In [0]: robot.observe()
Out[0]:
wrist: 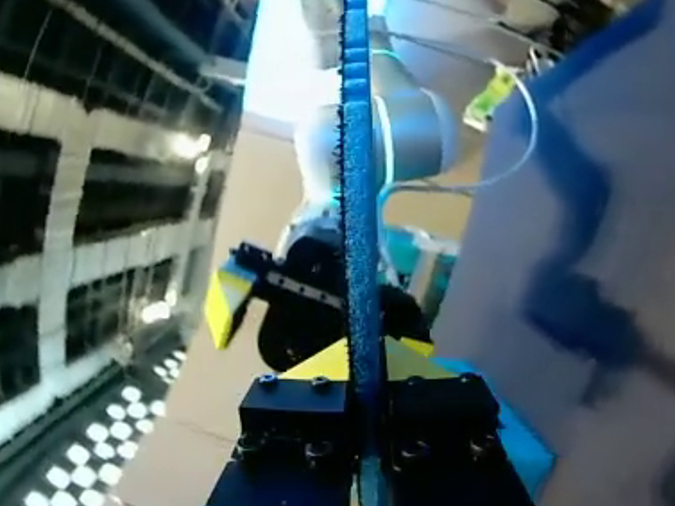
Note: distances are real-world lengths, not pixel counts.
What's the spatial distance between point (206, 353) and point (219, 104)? 5.07 meters
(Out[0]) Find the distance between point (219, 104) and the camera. 6.23 meters
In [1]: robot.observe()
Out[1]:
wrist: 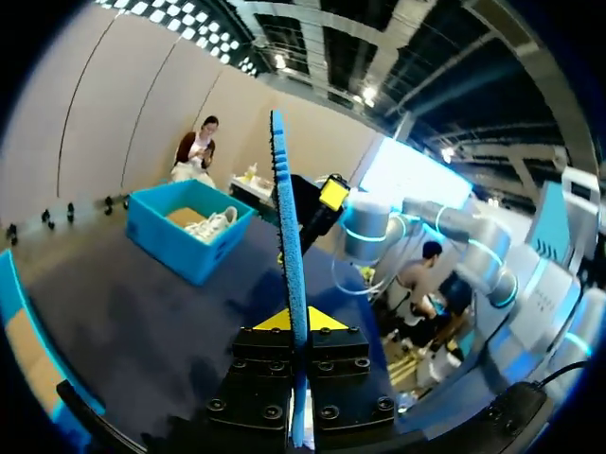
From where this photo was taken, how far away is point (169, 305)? 0.37 meters
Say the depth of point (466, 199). 1.35 meters
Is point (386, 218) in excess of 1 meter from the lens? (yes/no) no
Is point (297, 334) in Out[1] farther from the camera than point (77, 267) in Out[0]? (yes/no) no
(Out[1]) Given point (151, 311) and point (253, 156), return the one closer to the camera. point (151, 311)
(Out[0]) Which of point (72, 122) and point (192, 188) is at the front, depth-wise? point (72, 122)
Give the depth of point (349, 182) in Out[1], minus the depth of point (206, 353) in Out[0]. -0.38 meters
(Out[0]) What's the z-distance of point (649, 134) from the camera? 0.33 meters
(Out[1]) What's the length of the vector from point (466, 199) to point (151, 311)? 2.14 meters
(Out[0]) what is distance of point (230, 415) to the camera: 2.33 meters
